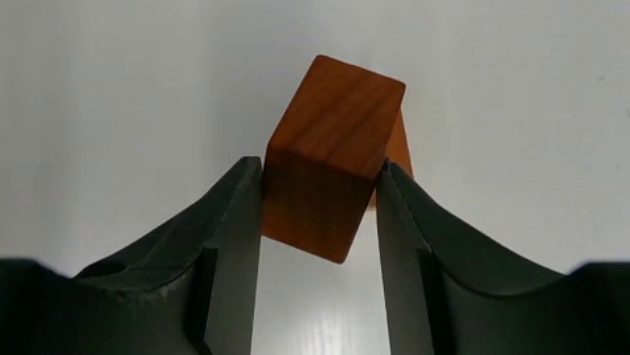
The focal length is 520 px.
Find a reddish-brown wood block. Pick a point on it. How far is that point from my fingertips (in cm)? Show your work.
Where the fingertips would meet: at (316, 180), depth ≈ 14.9 cm
Reddish-brown wood block: at (326, 150), depth ≈ 13.3 cm
Forward = object depth - fingertip depth = 13.3 - 14.9 = -1.6 cm
Right of the fingertips ≈ 0.3 cm
Down from the fingertips ≈ -1.0 cm
Total distance = √(forward² + right² + down²) = √((-1.6)² + 0.3² + (-1.0)²) = 1.9 cm
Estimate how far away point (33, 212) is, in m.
0.419
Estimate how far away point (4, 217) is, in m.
0.417
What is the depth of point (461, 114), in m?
0.459
